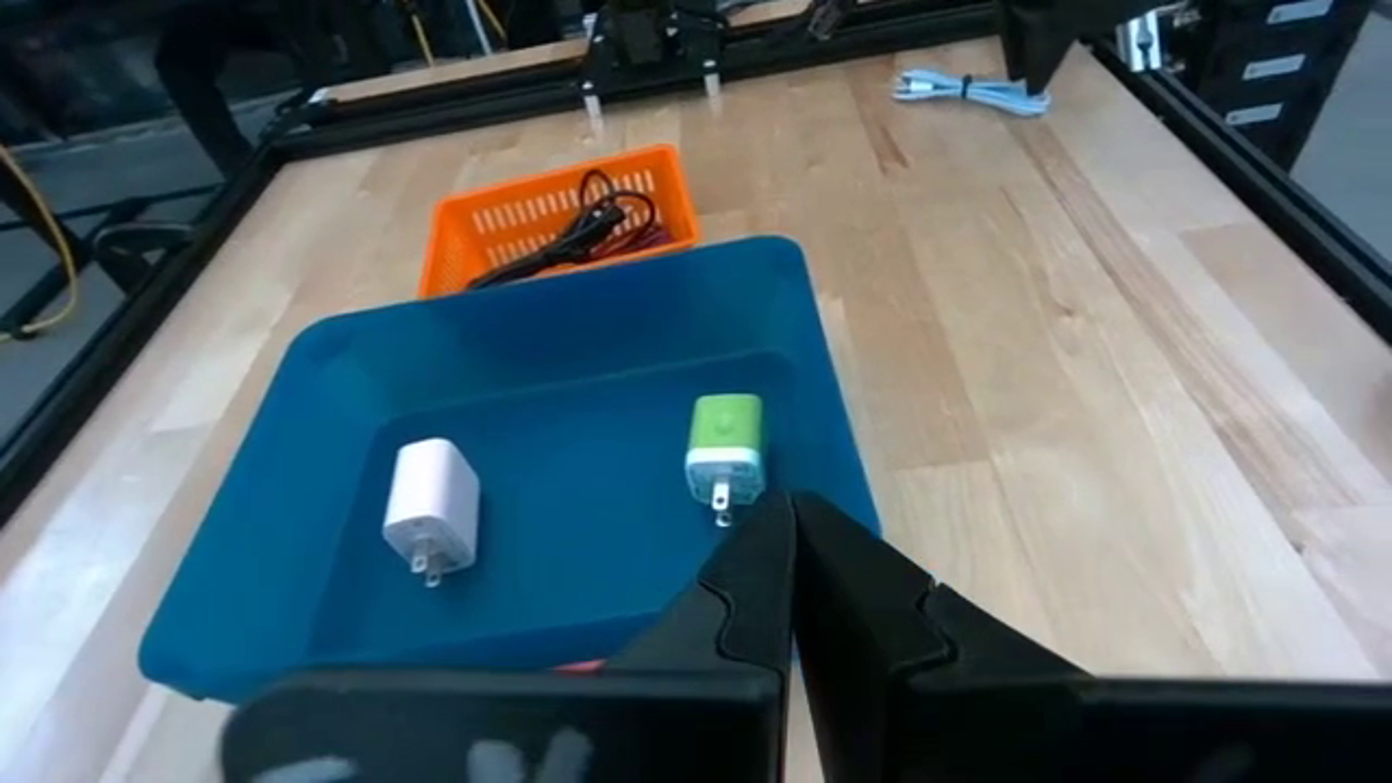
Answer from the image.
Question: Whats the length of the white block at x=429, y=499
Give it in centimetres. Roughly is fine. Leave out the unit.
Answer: 6

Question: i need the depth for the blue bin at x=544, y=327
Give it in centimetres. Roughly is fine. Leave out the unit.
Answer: 36

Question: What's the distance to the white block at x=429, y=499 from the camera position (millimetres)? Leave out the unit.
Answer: 291

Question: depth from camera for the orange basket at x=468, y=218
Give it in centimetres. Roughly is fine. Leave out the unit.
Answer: 45

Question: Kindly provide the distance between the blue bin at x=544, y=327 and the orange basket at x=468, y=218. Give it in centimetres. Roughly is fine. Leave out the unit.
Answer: 14

